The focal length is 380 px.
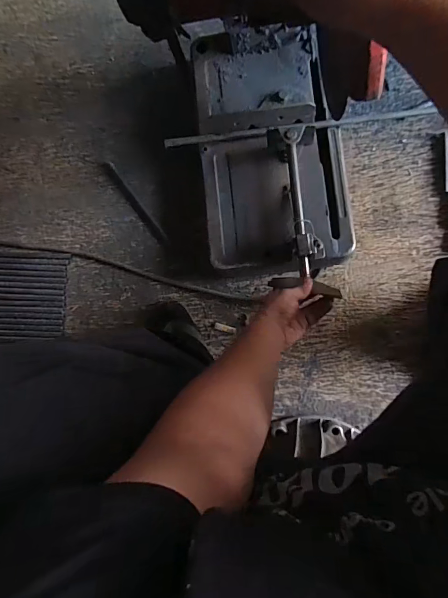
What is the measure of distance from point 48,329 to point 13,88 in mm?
516

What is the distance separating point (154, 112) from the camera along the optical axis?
0.715 meters

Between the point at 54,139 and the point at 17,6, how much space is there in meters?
0.319

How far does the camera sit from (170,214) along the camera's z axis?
732 millimetres

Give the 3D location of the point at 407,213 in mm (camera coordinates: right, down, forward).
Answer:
(340, -158, 679)

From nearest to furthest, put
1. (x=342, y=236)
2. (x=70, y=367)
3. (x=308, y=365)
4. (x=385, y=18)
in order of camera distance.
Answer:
(x=385, y=18)
(x=70, y=367)
(x=342, y=236)
(x=308, y=365)

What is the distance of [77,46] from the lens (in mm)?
793

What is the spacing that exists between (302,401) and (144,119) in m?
0.613

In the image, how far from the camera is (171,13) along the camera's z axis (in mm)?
418

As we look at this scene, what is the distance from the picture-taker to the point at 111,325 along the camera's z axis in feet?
2.477

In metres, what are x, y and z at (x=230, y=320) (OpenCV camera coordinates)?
(0.013, 0.039, 0.722)

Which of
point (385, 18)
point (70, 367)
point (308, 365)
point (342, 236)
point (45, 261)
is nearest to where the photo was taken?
point (385, 18)

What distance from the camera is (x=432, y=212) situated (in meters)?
0.671

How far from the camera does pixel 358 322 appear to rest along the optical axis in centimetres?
68.3

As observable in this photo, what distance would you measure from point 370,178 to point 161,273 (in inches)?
17.23

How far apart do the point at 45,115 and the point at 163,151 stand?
0.938 feet

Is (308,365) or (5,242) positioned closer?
(308,365)

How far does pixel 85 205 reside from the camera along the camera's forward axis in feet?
2.510

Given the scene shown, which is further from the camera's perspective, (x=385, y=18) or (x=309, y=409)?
(x=309, y=409)

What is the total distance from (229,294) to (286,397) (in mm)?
219

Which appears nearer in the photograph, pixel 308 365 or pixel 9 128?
pixel 308 365

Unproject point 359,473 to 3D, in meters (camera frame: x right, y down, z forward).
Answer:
(0.097, 0.123, 0.271)

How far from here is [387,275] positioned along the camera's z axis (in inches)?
26.87
